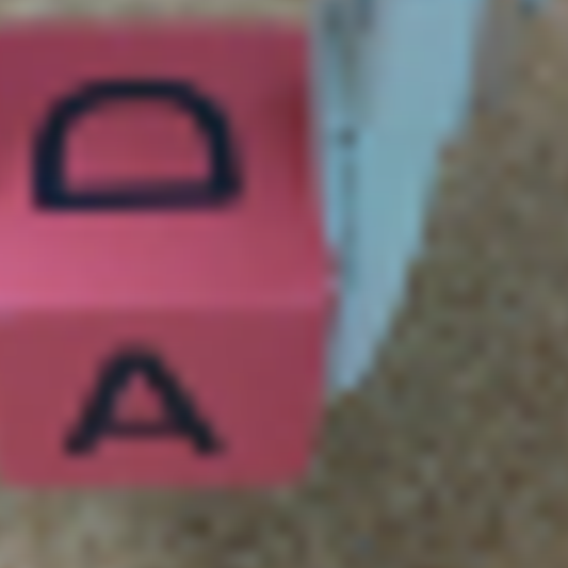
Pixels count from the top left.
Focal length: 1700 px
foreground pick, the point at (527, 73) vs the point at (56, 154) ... point at (56, 154)
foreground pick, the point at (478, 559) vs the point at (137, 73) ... point at (137, 73)
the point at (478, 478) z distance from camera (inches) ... 10.2
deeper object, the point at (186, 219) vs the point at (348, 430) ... point at (348, 430)
